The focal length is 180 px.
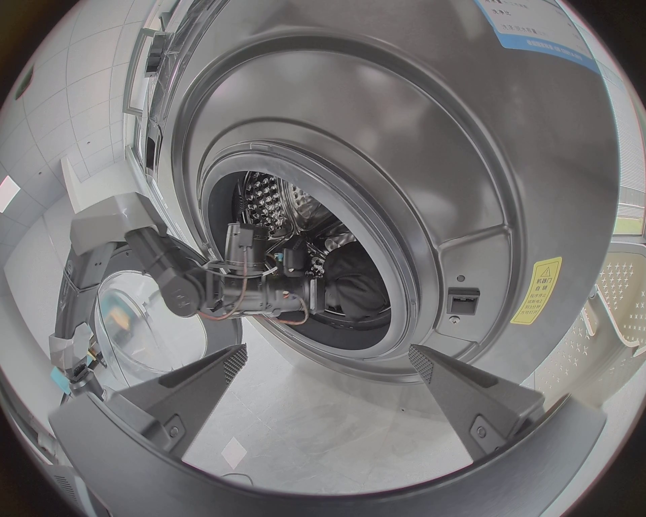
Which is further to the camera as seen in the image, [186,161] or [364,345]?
[364,345]

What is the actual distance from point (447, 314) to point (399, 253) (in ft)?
0.223

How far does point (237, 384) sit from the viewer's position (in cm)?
61.4

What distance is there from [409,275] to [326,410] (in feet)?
1.851

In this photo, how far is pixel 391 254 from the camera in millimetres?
112

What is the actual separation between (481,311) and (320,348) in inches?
11.15

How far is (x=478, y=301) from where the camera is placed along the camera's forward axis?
93mm

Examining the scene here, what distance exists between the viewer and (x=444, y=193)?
7.3cm

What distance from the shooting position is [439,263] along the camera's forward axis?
0.099 meters

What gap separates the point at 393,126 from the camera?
0.066 metres

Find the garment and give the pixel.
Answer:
[353, 282]

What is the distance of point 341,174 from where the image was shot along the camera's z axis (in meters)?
0.098

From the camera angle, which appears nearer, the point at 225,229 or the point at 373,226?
the point at 373,226

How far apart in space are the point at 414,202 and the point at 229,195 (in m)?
0.238

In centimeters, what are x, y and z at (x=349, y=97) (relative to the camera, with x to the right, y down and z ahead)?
(1.2, -7.8, 6.6)

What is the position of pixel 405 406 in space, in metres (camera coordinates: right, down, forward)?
(0.197, 0.356, 0.316)

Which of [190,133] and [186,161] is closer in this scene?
[190,133]

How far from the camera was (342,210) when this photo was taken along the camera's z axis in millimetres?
110
